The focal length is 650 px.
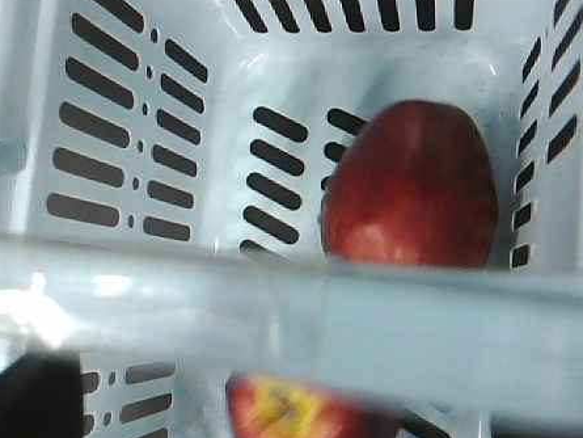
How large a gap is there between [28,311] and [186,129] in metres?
0.24

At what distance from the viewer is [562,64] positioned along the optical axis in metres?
0.21

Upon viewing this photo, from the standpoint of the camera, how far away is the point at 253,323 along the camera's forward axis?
0.08 metres

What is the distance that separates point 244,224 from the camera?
33.9 centimetres

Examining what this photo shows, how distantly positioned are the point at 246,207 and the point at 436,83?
11.5cm

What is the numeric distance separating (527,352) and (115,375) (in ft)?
0.75

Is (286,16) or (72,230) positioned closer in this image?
(72,230)

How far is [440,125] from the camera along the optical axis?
264 mm

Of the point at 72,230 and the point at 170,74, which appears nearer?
the point at 72,230

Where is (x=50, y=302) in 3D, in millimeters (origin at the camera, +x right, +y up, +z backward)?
(-34, -12, -93)

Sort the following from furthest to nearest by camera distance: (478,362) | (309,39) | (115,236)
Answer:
(309,39) > (115,236) > (478,362)

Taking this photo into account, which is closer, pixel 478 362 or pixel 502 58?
pixel 478 362

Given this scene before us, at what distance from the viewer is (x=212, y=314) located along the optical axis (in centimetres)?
8.7

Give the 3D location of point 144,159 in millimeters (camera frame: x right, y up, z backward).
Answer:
(-66, 27, -290)

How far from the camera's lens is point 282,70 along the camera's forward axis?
34.6 cm

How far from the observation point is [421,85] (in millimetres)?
329

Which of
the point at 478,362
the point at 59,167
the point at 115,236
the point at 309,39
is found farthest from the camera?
the point at 309,39

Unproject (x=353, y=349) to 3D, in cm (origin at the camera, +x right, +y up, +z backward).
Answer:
(0.8, -1.6, -8.1)

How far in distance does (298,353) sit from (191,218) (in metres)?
0.25

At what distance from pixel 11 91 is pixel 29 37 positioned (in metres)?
0.02

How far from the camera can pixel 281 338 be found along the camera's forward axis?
0.271 ft

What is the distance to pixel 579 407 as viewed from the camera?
0.08 m

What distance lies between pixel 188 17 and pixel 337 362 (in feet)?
0.82
